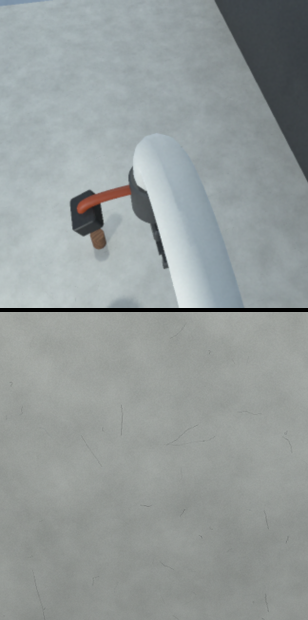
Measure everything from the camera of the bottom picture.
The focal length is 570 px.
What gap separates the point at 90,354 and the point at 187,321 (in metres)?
0.062

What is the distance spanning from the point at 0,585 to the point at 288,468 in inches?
8.88

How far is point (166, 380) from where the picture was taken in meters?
0.361

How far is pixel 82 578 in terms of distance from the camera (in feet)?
1.382

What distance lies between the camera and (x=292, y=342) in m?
0.355

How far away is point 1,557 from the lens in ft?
1.348

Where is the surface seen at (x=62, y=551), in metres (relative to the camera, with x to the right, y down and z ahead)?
(-0.067, 0.062, 0.411)

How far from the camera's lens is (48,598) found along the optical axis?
428 mm

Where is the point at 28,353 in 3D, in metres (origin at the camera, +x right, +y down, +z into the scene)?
(-0.078, -0.070, 0.349)

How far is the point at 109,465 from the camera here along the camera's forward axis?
0.384 m

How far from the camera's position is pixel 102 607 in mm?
433

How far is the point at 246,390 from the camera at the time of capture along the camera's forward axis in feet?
1.202

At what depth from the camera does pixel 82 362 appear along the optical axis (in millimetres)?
353

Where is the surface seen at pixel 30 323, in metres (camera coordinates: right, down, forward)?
(-0.075, -0.086, 0.342)
